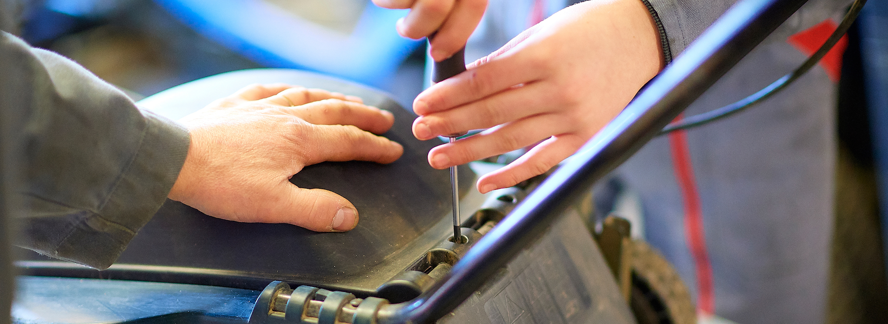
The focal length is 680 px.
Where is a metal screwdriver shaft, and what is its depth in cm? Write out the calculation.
Location: (439, 76)
Edges: (449, 57), (456, 241)
Span in the image = √((456 − 449)² + (241 − 57)²) = 184 px
Actual span ≈ 12.2 cm
Distance = focal length × actual span ÷ span in the image = 680 × 12.2 ÷ 184 = 45.1 cm
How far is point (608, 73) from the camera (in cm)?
48.8
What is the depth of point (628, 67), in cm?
50.0
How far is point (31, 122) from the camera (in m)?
0.395
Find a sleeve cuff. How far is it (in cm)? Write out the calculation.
Location: (130, 197)
Edges: (82, 263), (181, 126)
Span in the image = √((181 − 82)² + (263 − 126)²) = 169 px
Actual span ≈ 11.4 cm
Distance = focal length × actual span ÷ span in the image = 680 × 11.4 ÷ 169 = 45.9 cm
